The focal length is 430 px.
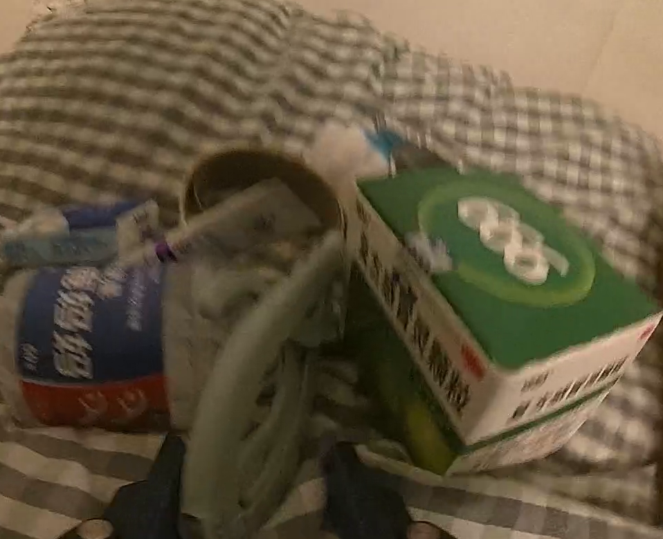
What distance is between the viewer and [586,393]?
10.6 cm

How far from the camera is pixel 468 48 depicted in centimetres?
32.4

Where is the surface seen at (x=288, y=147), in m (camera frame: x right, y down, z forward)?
(-0.023, -0.073, 0.249)

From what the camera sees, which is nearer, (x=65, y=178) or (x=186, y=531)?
(x=186, y=531)

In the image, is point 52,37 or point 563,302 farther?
point 52,37

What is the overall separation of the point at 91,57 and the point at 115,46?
0.060ft

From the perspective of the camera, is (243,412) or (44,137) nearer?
(243,412)

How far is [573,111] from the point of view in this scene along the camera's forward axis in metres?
0.271

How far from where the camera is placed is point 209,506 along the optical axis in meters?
0.081

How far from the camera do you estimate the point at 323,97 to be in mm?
261

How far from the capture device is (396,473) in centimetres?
10.8

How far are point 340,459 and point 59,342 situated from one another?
0.283 ft

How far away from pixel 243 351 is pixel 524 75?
35.4 cm

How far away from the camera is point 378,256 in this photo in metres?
0.130

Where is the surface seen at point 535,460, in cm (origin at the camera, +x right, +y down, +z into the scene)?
(8.6, 7.2, 14.7)

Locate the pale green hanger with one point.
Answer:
(252, 388)

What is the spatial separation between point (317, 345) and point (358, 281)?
0.087ft

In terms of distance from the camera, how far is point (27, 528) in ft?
0.227
